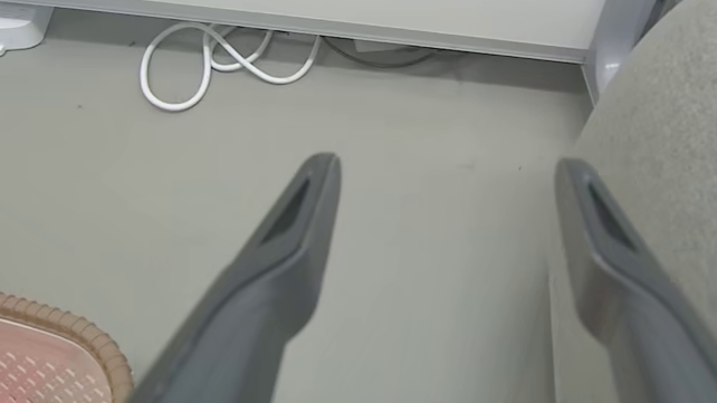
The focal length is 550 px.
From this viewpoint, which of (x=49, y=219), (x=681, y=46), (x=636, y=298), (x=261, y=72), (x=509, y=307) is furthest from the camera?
(x=261, y=72)

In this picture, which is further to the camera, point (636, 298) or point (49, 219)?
point (49, 219)

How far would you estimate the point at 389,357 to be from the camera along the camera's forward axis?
1.478 feet

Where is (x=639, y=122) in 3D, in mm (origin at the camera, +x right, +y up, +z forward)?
(129, 36, 234)

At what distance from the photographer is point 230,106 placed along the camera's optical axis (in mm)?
625

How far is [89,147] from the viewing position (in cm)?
59.1

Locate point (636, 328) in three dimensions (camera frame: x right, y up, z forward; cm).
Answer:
(3.5, -1.7, 6.7)

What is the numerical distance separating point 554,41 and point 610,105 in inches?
12.52

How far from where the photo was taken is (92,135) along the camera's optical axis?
601 mm

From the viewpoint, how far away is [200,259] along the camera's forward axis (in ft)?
1.670

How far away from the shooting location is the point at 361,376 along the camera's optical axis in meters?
0.443

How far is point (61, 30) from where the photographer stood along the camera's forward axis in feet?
2.331

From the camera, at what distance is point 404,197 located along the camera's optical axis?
0.547m

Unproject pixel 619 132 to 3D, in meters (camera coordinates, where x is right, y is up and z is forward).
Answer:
(0.130, 0.034, 0.256)

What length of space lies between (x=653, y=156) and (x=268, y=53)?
21.46 inches

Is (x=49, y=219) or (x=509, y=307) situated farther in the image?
(x=49, y=219)

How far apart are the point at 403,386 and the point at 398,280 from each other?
0.092 m

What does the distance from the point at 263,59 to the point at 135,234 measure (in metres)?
0.261

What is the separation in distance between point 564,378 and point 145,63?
22.75 inches

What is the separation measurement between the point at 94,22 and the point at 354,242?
18.31 inches

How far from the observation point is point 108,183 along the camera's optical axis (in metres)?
0.562

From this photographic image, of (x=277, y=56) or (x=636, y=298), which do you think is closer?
(x=636, y=298)

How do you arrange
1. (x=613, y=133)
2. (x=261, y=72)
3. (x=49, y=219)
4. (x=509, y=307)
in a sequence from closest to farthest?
(x=613, y=133) → (x=509, y=307) → (x=49, y=219) → (x=261, y=72)
